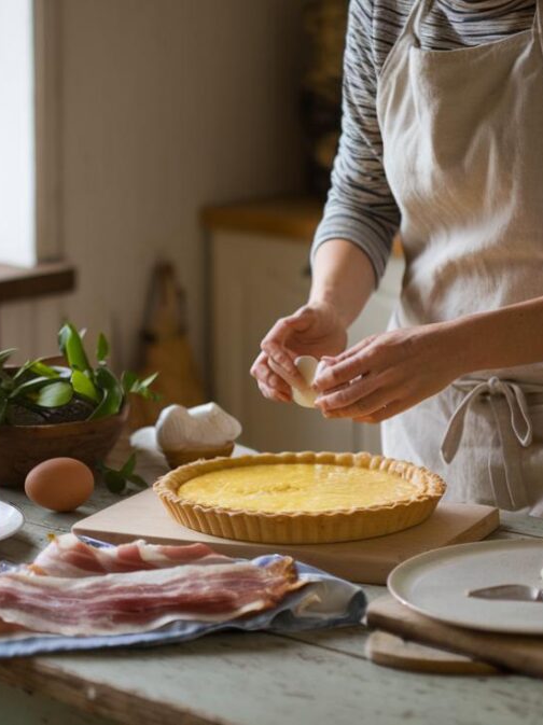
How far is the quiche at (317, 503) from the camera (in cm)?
143.0
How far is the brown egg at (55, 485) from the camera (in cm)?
148.6
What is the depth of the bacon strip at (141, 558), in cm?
127.8
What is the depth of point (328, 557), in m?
1.372
